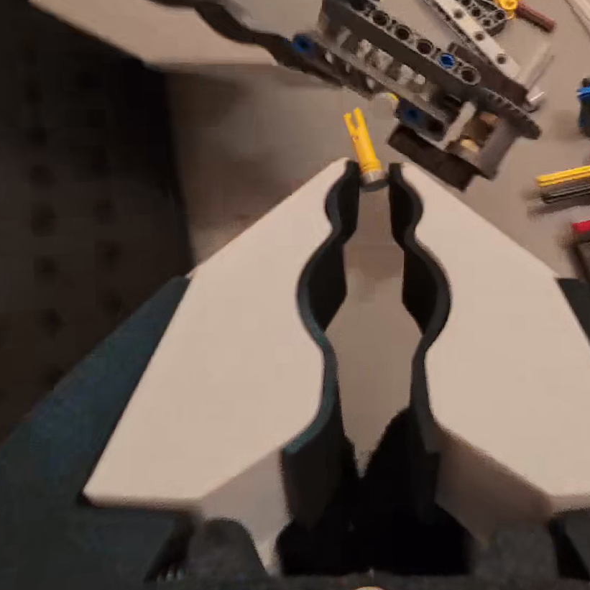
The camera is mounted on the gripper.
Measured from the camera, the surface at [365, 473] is 221 millimeters away.
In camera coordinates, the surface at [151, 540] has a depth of 66 millimeters.
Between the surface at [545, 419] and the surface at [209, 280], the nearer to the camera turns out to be the surface at [545, 419].
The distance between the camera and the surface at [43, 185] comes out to 248 millimeters.
